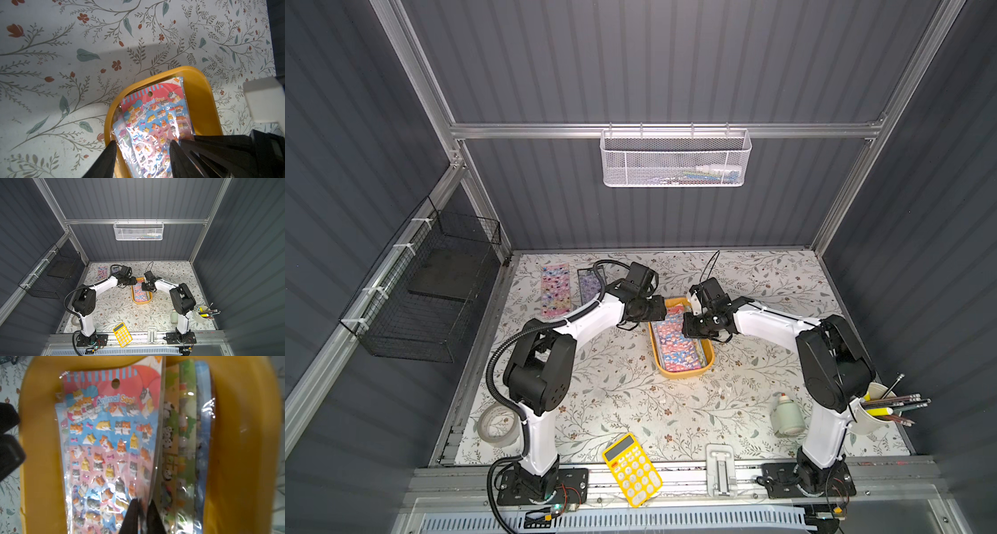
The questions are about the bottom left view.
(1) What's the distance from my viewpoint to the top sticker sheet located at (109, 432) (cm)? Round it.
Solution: 10 centimetres
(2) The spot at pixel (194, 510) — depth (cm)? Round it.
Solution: 10 centimetres
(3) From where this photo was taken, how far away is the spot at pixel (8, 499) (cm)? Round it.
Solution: 26 centimetres
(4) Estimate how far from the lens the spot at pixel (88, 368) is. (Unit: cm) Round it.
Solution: 10 centimetres
